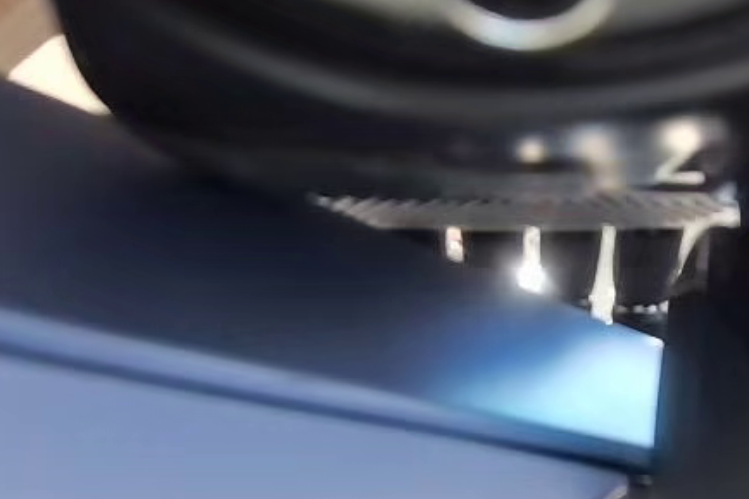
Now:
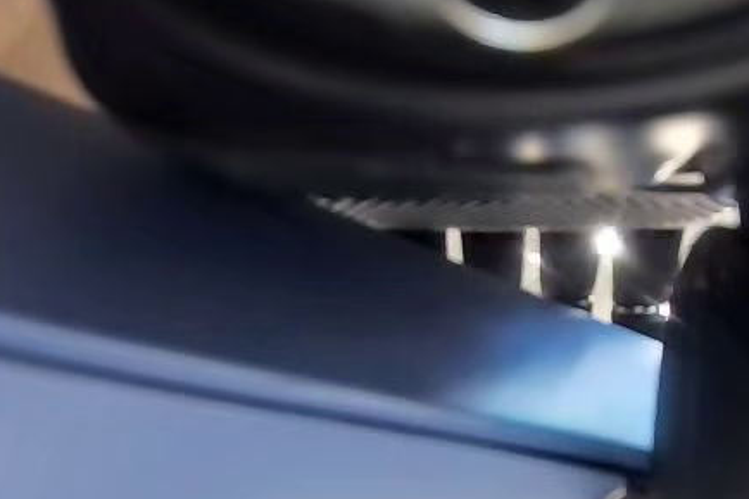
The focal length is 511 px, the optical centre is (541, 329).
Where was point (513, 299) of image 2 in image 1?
on the gripper
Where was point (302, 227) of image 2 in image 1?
on the gripper
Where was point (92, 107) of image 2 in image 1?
on the gripper
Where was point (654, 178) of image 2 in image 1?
on the gripper
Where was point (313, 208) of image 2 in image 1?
on the gripper
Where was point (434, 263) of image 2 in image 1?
on the gripper
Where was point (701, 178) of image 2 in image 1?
on the gripper
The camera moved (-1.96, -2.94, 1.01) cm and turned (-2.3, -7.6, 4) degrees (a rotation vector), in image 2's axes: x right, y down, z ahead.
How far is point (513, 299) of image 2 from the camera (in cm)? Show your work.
In image 1: it moves with the camera, so can't triangulate
Estimated depth ≈ 8.2 cm
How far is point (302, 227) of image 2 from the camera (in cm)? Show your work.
In image 1: it moves with the camera, so can't triangulate
Estimated depth ≈ 6.6 cm
